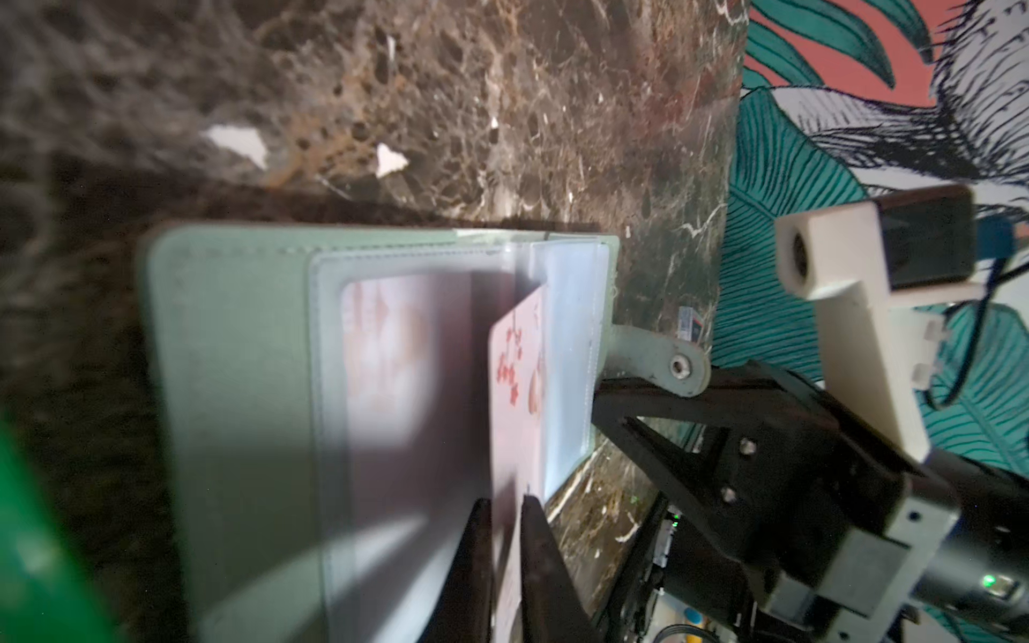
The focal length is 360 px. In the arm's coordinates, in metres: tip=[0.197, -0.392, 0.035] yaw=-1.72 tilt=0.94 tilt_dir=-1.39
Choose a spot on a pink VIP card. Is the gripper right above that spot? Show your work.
Pink VIP card: pixel (516, 336)
Where the gripper would land: (453, 490)
Offset right in the image ≈ 0.018 m
Offset up in the image ≈ 0.041 m
Image right, in the arm's axes = (cos(yaw), sin(yaw)) = (cos(-1.72), sin(-1.72)) = (-0.149, -0.989)
Image up, in the arm's axes = (-sin(yaw), cos(yaw)) = (0.989, -0.149)
Move = offset right · image right + offset up · image up = 0.018 · (-0.149, -0.989) + 0.041 · (0.989, -0.149) = (0.038, -0.024) m
Goal = tip + move = (0.197, -0.392) + (0.038, -0.024) = (0.235, -0.416) m
Length of the move = √(0.038² + (-0.024)²) = 0.045 m
Lined up (within 0.02 m)? 0.045 ≥ 0.02, so no
